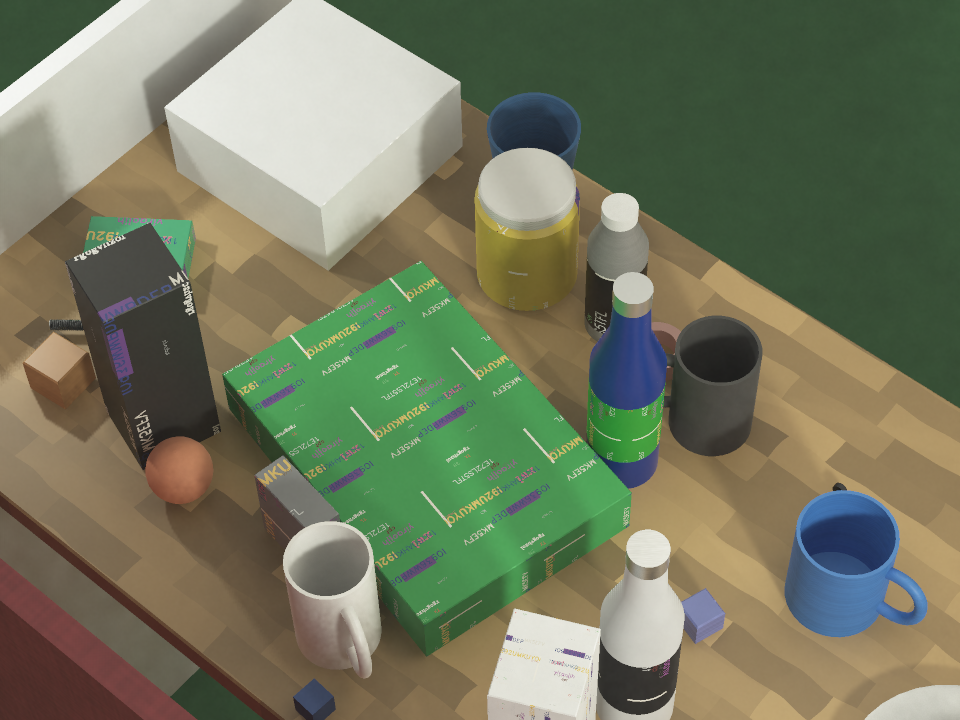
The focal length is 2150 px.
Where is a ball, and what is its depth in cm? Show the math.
Pixel: (179, 470)
Edges: (145, 470), (212, 470)
Span in pixels = 212 - 145 = 67 px
Physical span ≈ 5.3 cm
Distance from the camera = focal length · physical span / span in pixels = 2150 · 5.3 / 67 = 170.1 cm
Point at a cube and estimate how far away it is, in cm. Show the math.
Pixel: (702, 616)
Edges: (690, 596), (711, 633)
Span in pixels = √((711 - 690)² + (633 - 596)²) = 43 px
Physical span ≈ 3.3 cm
Distance from the camera = focal length · physical span / span in pixels = 2150 · 3.3 / 43 = 165.0 cm
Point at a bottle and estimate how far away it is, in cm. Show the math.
Pixel: (612, 258)
Edges: (586, 266), (646, 269)
Span in pixels = √((646 - 586)² + (269 - 266)²) = 60 px
Physical span ≈ 4.9 cm
Distance from the camera = focal length · physical span / span in pixels = 2150 · 4.9 / 60 = 175.6 cm
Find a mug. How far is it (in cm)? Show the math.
Pixel: (340, 617)
Edges: (290, 606), (377, 596)
Span in pixels = √((377 - 290)² + (606 - 596)²) = 88 px
Physical span ≈ 6.5 cm
Distance from the camera = focal length · physical span / span in pixels = 2150 · 6.5 / 88 = 158.8 cm
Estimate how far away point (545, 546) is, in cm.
167.0
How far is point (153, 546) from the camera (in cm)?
173.7
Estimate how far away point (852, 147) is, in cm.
319.1
